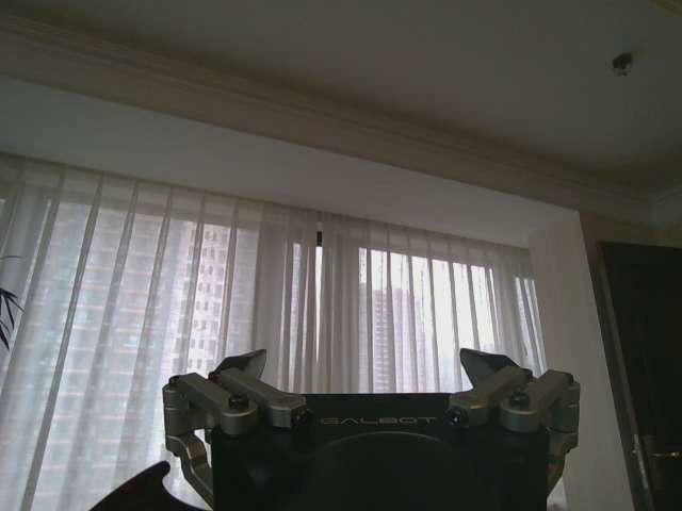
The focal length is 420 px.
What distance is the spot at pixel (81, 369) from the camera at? 2014mm.
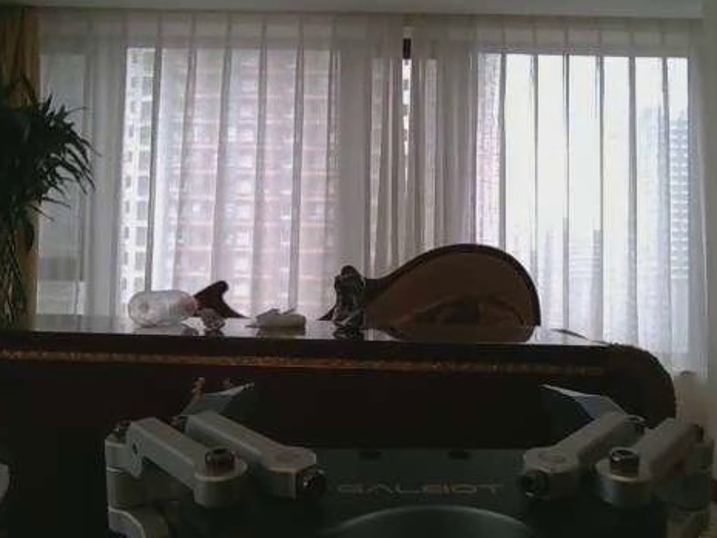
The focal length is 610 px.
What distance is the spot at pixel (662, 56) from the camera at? 3076mm.
